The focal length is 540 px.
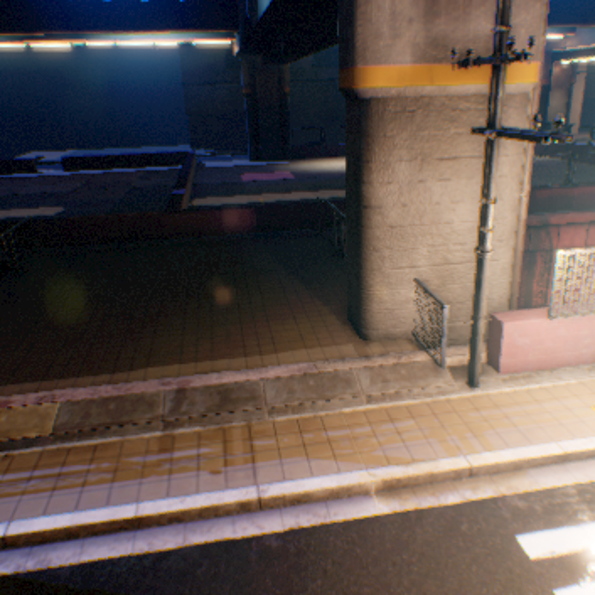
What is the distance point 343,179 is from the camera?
98.3 ft

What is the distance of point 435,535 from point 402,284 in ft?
15.9

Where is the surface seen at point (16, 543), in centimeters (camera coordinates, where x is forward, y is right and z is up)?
(649, -331, -289)

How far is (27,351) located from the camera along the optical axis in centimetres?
1068

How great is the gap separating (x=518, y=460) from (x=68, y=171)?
3747 centimetres

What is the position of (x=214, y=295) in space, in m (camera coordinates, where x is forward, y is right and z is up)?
(13.19, -1.99, 0.05)

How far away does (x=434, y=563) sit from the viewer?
19.6 feet

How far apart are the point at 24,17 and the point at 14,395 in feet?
76.7

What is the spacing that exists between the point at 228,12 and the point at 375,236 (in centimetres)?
2170

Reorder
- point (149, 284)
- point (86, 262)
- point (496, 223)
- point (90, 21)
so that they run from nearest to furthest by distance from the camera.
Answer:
point (496, 223)
point (149, 284)
point (86, 262)
point (90, 21)

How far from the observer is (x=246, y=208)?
1849 centimetres

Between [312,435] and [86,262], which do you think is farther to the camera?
[86,262]

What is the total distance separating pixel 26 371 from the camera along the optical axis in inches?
389

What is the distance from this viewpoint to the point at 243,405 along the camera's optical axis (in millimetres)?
8655

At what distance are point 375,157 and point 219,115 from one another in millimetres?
46304

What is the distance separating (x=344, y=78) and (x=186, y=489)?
7119 millimetres

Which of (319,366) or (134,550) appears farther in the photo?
(319,366)

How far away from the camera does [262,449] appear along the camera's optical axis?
771cm

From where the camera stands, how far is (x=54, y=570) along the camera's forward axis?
6169 mm

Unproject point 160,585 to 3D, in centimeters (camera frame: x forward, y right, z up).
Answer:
(590, -146, -311)

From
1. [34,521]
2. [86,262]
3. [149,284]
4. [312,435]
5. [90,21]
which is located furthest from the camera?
[90,21]

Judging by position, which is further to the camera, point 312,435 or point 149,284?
point 149,284

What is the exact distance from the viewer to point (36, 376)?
9.68m
